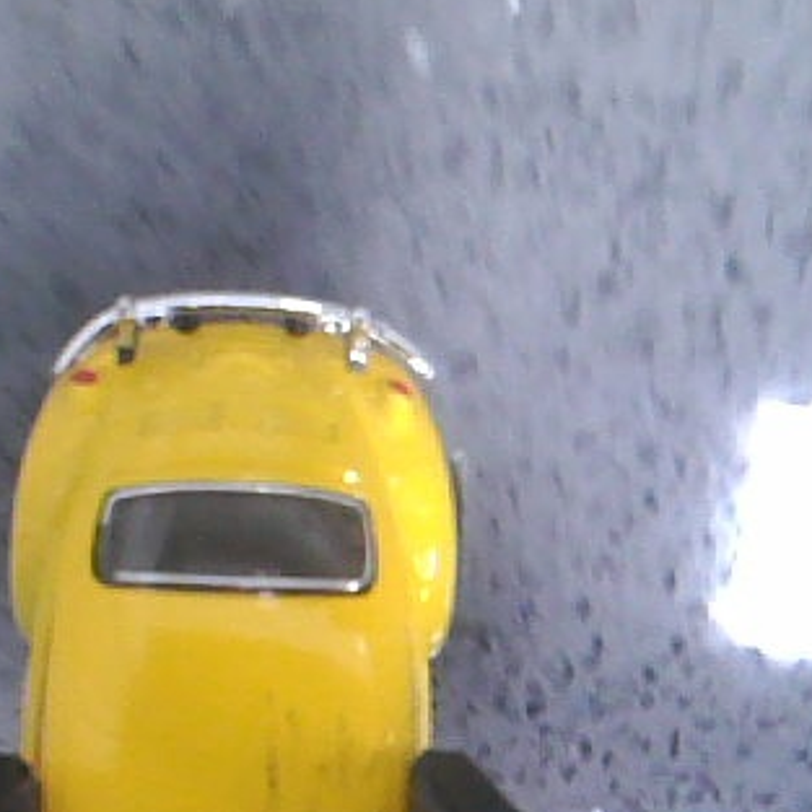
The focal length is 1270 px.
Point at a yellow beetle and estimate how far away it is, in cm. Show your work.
Location: (232, 538)
Edges: (26, 757), (407, 763)
Span in the image = sqrt((407 - 26)**2 + (763 - 757)**2) = 381 px
Actual span ~ 3.4 cm
Distance from the camera = focal length * actual span / span in the image = 1270 * 3.4 / 381 = 11.3 cm
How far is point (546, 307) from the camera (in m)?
0.152
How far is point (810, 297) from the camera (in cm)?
14.6
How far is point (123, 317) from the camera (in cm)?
13.6
